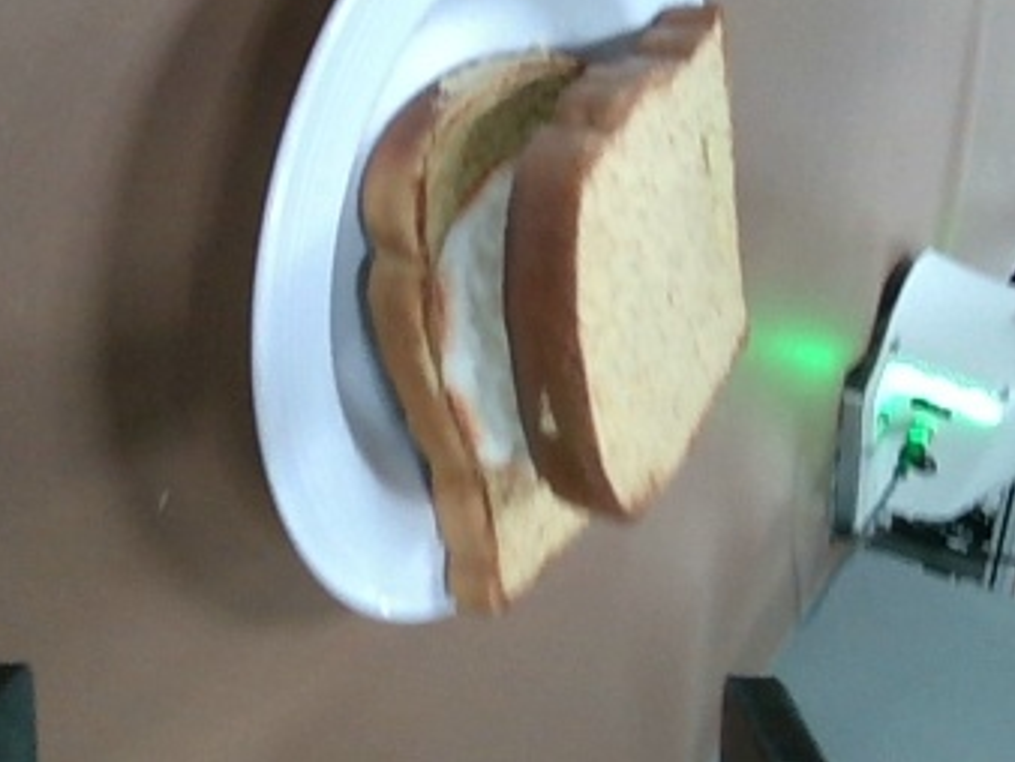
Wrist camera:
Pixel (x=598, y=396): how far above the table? Roughly 7.9 centimeters.
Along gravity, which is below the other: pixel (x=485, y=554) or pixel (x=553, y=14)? Pixel (x=553, y=14).
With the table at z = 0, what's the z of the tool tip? Roughly 11.1 centimeters.
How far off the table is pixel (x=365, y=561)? Roughly 3.3 centimeters.
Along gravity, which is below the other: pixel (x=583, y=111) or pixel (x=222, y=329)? Pixel (x=222, y=329).
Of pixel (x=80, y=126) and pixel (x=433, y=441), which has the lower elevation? Pixel (x=80, y=126).
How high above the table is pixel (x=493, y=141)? Roughly 2.4 centimeters.
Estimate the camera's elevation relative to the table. Roughly 19.3 centimeters.
